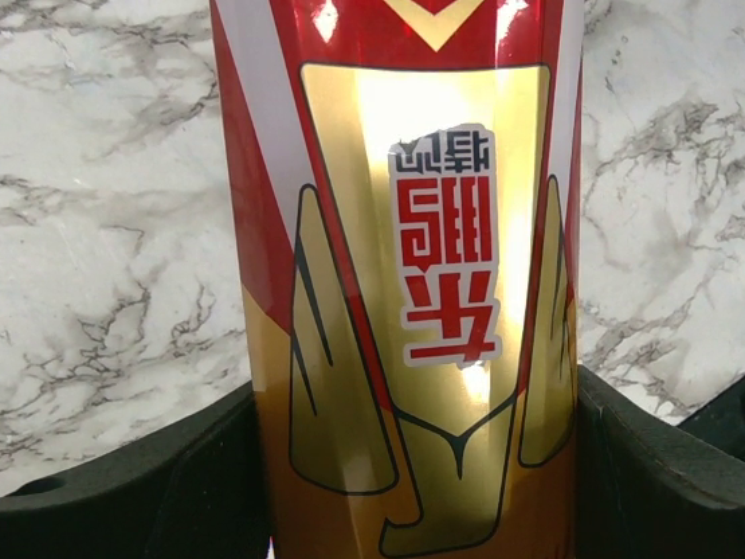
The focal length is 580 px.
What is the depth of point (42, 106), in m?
0.25
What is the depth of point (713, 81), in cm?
44.2
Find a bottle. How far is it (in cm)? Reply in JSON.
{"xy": [400, 74], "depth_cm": 8.6}
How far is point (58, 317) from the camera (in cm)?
25.0
